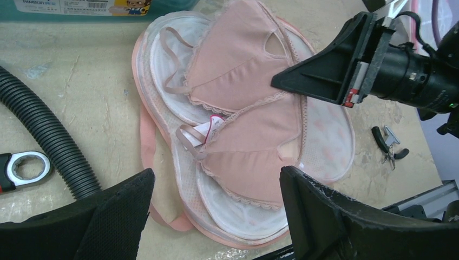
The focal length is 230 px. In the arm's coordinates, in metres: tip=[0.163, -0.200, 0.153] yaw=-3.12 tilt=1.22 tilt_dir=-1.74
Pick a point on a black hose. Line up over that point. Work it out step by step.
Black hose: pixel (48, 140)
Going straight down, the gripper lands at: (171, 190)
Offset right in the image ~ -0.118 m
Offset up in the image ~ 0.038 m
Image right, in the arm's axes = (cos(yaw), sin(yaw)) = (cos(-3.12), sin(-3.12)) = (-1.000, -0.022)
Image up, in the arm's axes = (-sin(yaw), cos(yaw)) = (0.022, -1.000)
Move = offset right * image right + offset up * image up = -0.118 * (-1.000, -0.022) + 0.038 * (0.022, -1.000) = (0.119, -0.035) m
Target = tip + move = (0.163, -0.200) + (0.119, -0.035) = (0.282, -0.235) m
Distance to move = sqrt(0.119**2 + (-0.035)**2) = 0.124 m
Lined up to begin with (within 0.02 m)? 0.124 >= 0.02, so no
